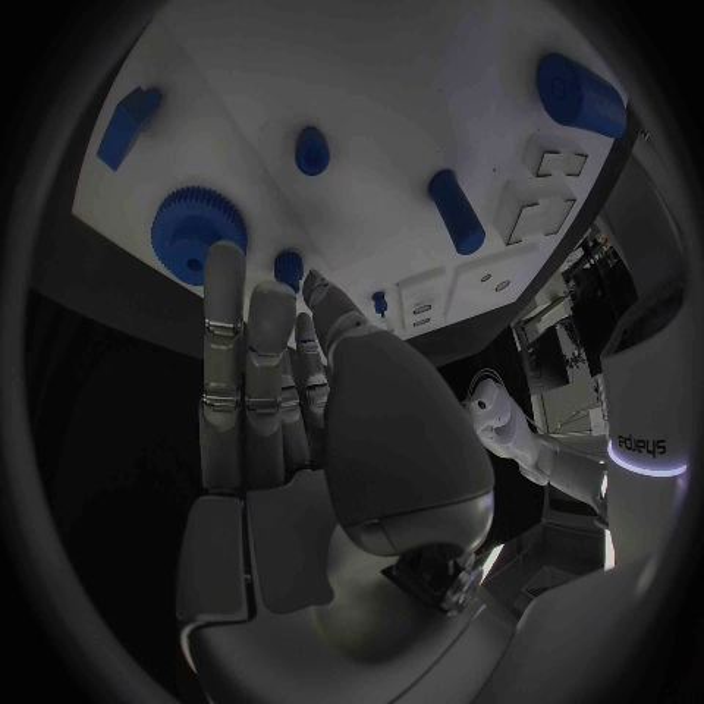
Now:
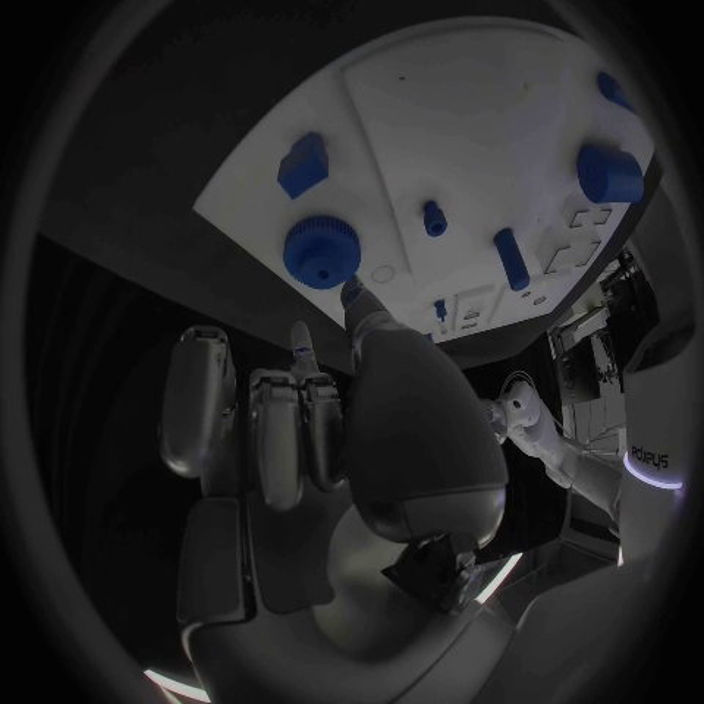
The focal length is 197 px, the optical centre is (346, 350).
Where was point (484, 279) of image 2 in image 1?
[429, 259]
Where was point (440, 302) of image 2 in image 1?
[379, 295]
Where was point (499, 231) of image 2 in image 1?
[434, 174]
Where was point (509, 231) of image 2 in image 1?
[450, 174]
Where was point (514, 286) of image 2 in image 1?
[461, 247]
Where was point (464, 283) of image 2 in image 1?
[403, 267]
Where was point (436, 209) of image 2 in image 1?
[314, 135]
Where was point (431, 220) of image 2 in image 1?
[299, 148]
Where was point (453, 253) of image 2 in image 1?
[371, 214]
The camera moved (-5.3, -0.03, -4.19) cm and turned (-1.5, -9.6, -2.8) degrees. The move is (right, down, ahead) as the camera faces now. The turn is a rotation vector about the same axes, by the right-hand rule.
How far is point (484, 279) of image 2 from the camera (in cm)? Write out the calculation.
Match in image 1: (429, 259)
Lens distortion: too large to triangulate
Depth ≈ 18.9 cm
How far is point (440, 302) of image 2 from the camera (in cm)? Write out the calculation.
Match in image 1: (379, 295)
Lens distortion: too large to triangulate
Depth ≈ 22.9 cm
